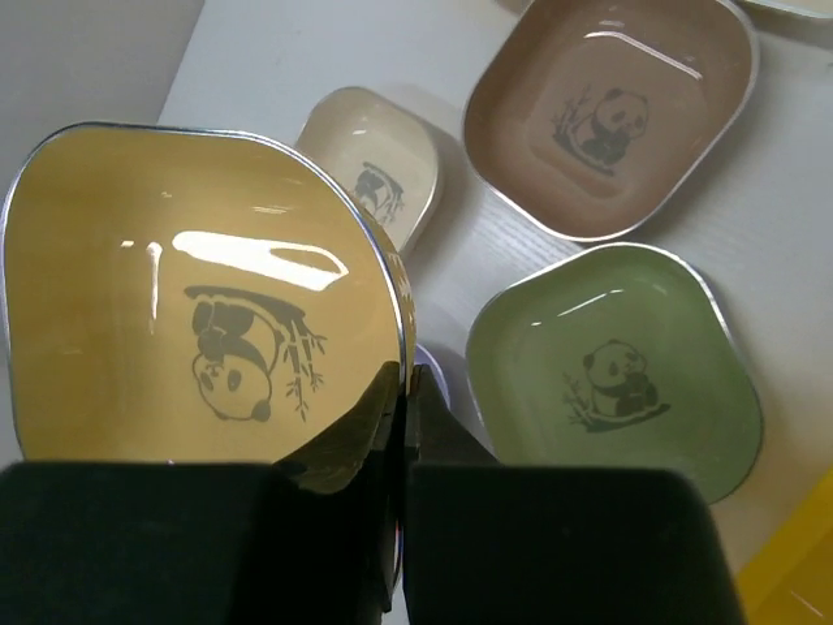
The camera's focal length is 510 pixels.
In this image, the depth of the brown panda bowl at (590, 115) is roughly 320 mm.
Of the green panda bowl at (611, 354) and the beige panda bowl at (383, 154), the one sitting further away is the beige panda bowl.
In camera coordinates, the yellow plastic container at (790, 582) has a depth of 254 mm.
